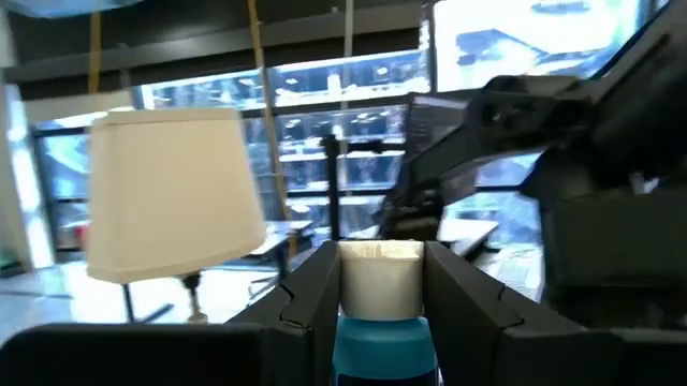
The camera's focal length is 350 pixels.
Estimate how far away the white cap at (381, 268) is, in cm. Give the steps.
True span ≈ 2.2 cm
Endpoints: (381, 240), (381, 320)
Span in pixels = 320 - 240 = 80 px
Depth = focal length · true span / span in pixels = 350 · 2.2 / 80 = 9.6 cm
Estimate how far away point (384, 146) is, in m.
1.264
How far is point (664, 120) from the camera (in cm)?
16.3
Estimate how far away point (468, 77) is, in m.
3.077
